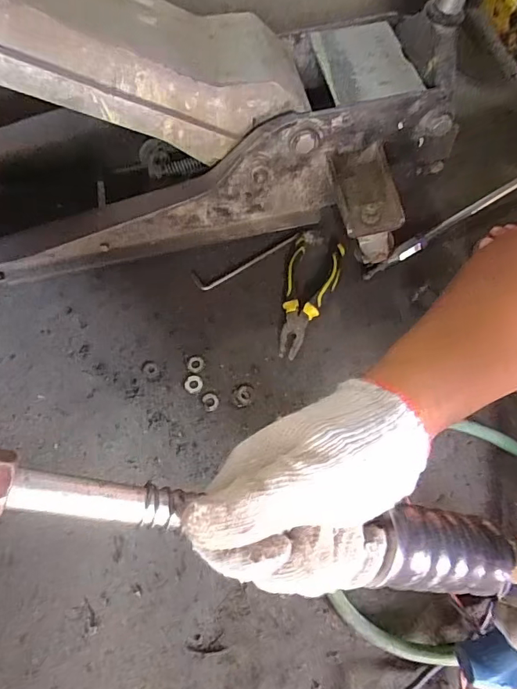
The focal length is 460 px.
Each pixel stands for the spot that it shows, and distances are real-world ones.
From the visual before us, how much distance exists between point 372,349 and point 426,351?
366 millimetres

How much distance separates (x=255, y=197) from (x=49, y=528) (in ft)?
1.66

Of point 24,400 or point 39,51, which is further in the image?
point 24,400

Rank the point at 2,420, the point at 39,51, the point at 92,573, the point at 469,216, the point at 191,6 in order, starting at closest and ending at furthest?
the point at 39,51
the point at 92,573
the point at 2,420
the point at 469,216
the point at 191,6

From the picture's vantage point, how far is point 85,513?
18.3cm

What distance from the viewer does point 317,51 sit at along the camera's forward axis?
0.61 metres

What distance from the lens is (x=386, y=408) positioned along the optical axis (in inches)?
8.90

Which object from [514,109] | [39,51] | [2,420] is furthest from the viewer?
[514,109]

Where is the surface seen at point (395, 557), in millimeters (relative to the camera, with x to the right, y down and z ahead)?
(72, 112, 243)

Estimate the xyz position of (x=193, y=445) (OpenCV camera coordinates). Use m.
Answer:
(-0.082, 0.127, 0.582)

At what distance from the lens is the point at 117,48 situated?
0.48 meters

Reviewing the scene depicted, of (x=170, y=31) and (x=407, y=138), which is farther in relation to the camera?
(x=407, y=138)

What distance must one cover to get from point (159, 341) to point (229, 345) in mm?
99

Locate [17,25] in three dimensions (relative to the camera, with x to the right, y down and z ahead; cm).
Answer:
(-23.4, -31.1, 45.2)

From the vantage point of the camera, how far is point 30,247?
610mm

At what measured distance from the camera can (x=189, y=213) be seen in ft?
2.19

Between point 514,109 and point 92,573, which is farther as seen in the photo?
point 514,109

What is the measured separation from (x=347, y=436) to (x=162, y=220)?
0.54m

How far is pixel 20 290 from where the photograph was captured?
69.6 centimetres

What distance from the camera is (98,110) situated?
0.53 meters

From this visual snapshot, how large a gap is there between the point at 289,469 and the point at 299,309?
45.6 cm

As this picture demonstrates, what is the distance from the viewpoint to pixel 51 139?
2.426 feet

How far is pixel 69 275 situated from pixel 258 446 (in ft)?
1.86
